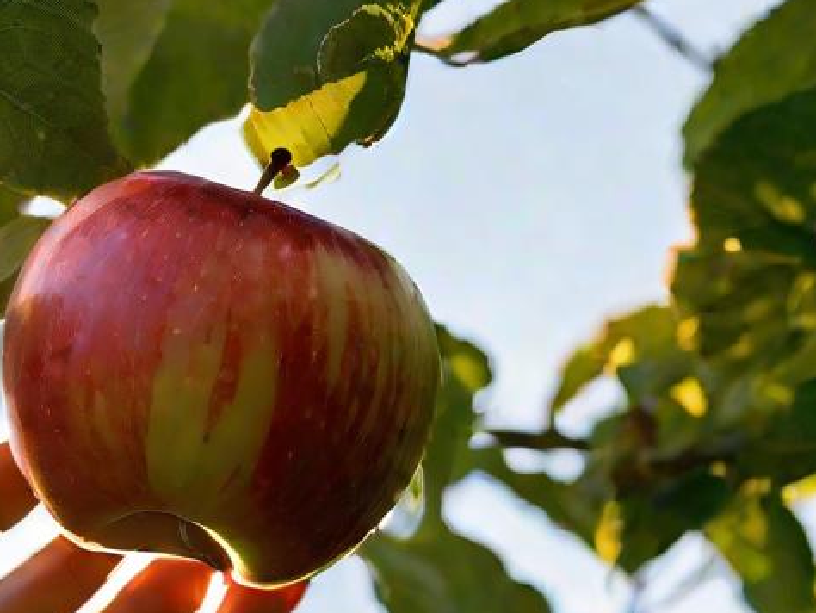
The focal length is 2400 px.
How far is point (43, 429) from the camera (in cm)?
49.8
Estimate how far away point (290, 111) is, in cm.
44.5
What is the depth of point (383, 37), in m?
0.430
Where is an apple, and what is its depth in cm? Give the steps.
Location: (216, 377)
Opposite edges: (12, 297), (420, 458)
Size in pixels = √((420 - 12)² + (458 - 297)²) = 439 px
Real size ≈ 8.9 cm
Distance = focal length · real size / size in pixels = 2400 · 8.9 / 439 = 48.7 cm
